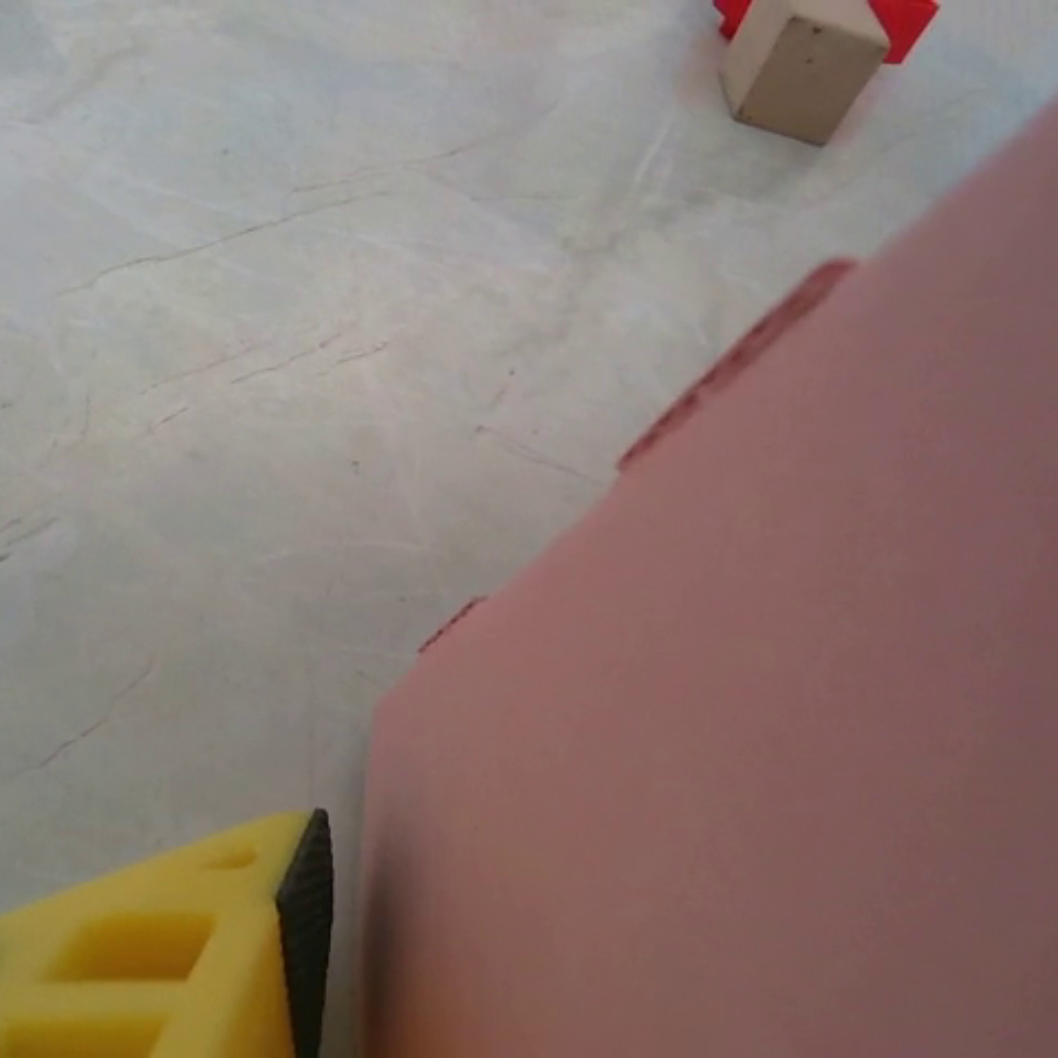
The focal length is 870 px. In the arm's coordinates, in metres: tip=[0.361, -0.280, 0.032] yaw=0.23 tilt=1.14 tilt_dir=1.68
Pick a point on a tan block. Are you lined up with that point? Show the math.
Tan block: pixel (803, 56)
Going straight down, the gripper lands at: (438, 859)
Offset right in the image ≈ 0.097 m
Offset up in the image ≈ 0.211 m
Image right, in the arm's axes = (cos(yaw), sin(yaw)) = (cos(0.23), sin(0.23)) = (0.974, 0.228)
Image up, in the arm's axes = (-sin(yaw), cos(yaw)) = (-0.228, 0.974)
Move = offset right × image right + offset up × image up = 0.097 × (0.974, 0.228) + 0.211 × (-0.228, 0.974) = (0.046, 0.228) m
New position = tip + move = (0.361, -0.280) + (0.046, 0.228) = (0.407, -0.052) m
Length of the move = √(0.046² + 0.228²) = 0.233 m
Lined up (within 0.02 m)? 0.233 ≥ 0.02, so no
